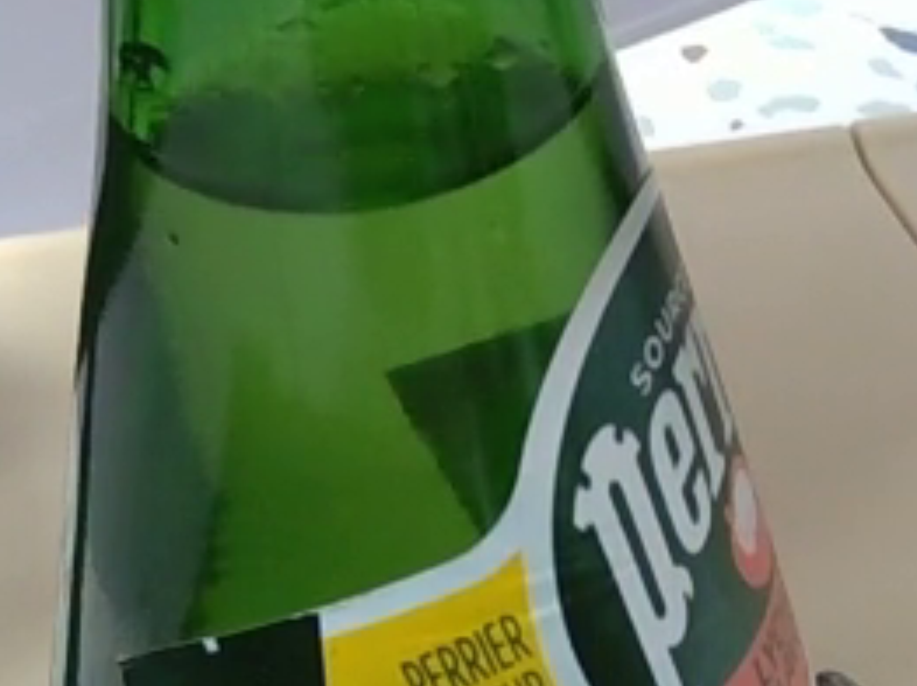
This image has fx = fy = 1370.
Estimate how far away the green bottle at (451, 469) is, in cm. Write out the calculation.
Actual size ≈ 4.3 cm
Endpoints: (75, 469), (743, 469)
Size in the image = 743 - 75 = 668 px
Distance from the camera = focal length × actual size / size in the image = 1370 × 4.3 / 668 = 8.8 cm
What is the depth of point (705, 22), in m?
0.447
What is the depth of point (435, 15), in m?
0.077
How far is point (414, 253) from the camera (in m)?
0.078
